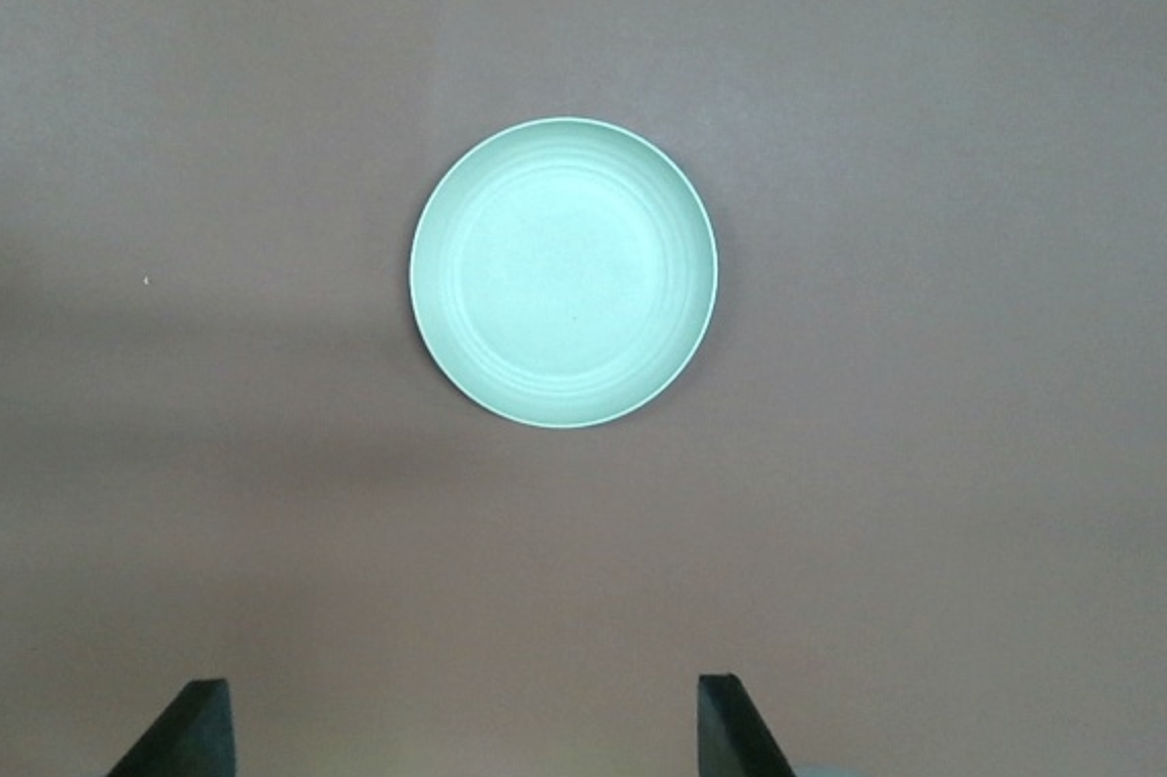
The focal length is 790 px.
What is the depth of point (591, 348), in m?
0.604
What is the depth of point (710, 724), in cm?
13.9
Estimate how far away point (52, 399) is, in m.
0.625
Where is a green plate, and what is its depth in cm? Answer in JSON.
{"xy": [565, 250], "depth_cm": 59.0}
